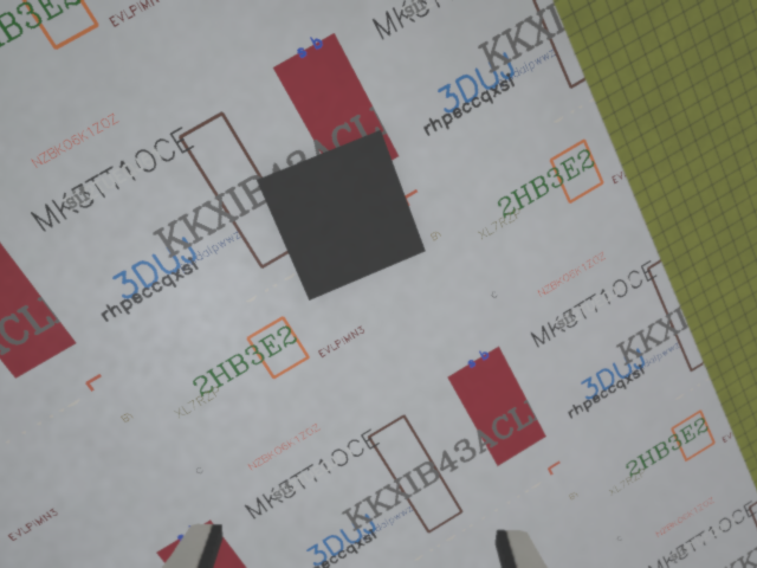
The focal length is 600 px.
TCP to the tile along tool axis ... 0.289 metres
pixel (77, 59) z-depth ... 0.371 metres
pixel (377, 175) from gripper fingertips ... 0.300 metres
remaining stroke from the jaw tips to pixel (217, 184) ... 0.281 metres
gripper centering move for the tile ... left by 0.018 metres, then up by 0.018 metres
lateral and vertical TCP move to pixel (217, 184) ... left by 0.100 metres, then up by 0.041 metres
